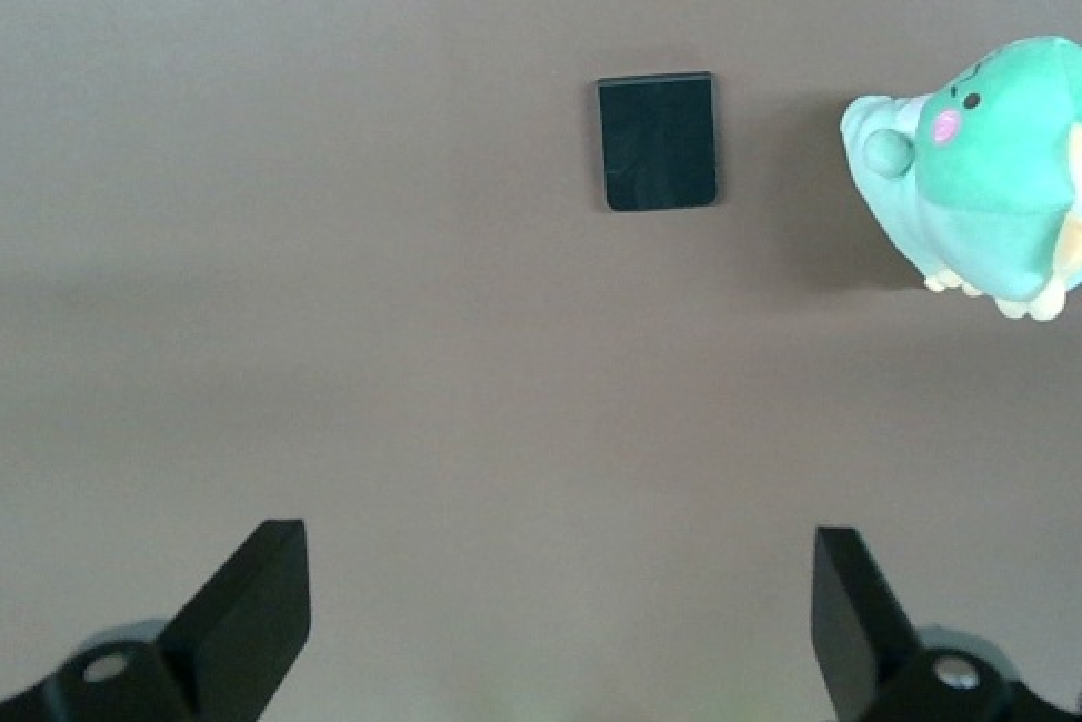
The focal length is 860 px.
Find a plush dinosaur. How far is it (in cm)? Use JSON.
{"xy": [1007, 181], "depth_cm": 37.8}
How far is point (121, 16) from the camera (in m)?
0.542
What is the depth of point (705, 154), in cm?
54.8
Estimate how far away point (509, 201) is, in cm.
56.6
